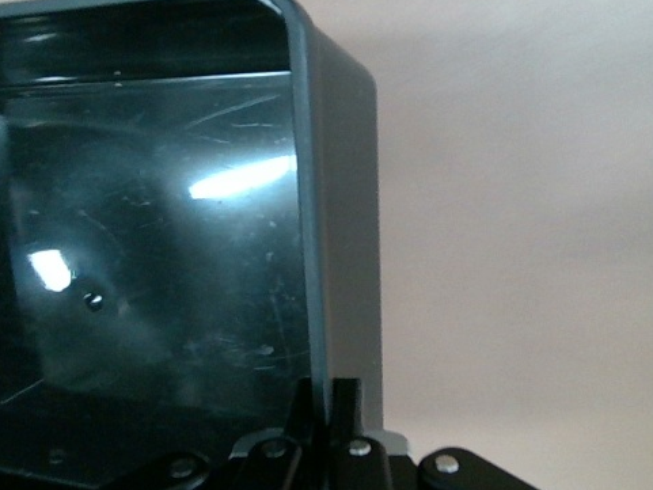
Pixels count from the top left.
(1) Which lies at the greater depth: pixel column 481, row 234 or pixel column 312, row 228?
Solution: pixel column 481, row 234
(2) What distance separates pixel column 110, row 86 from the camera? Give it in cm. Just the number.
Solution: 22.8
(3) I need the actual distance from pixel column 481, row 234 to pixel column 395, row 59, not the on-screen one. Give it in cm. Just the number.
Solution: 11.7
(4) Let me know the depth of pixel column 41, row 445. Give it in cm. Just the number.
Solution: 25.7
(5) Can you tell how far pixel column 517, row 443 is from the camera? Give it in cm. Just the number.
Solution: 35.9
